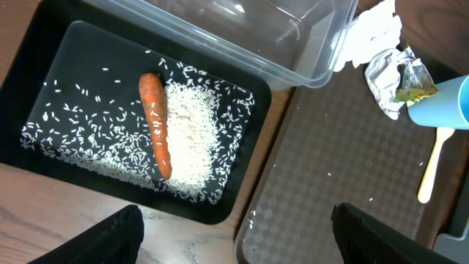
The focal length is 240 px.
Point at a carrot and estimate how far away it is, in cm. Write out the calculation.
Location: (154, 125)
Edge pixels: (147, 73), (171, 171)
Apparent size = sqrt((171 - 147)^2 + (171 - 73)^2) = 101 px
Actual size ≈ 12.0 cm
Distance = focal length * actual size / apparent size = 240 * 12.0 / 101 = 28.5 cm
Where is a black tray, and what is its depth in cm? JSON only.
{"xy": [95, 59], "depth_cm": 28.8}
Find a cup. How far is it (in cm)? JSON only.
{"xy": [442, 103], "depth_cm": 31.4}
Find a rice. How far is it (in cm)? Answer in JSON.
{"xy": [195, 132], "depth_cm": 30.8}
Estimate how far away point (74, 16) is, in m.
0.278
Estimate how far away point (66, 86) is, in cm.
28.2
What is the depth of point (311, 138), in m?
0.345
